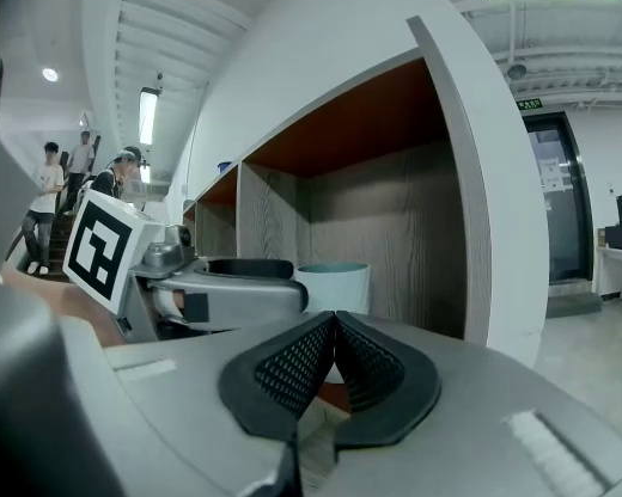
**Question:** So which is further, the spot at (x=258, y=219) or the cup @ (x=336, y=282)?
**Answer:** The spot at (x=258, y=219)

**Question:** Quick one: depth of the spot at (x=330, y=137) in mm?
**Answer:** About 182 mm

**Question:** Does the spot at (x=181, y=252) lie farther from the camera than the spot at (x=406, y=305)? Answer yes or no.
**Answer:** No

**Question:** How far is the spot at (x=370, y=191) from me, looking through this camera in mm?
**Answer:** About 242 mm

**Question:** In this picture, how far from the camera is the spot at (x=360, y=63) in mm?
**Answer:** About 222 mm

**Question:** From where this photo was taken, how far away is the spot at (x=355, y=244) in mm?
**Answer:** About 266 mm

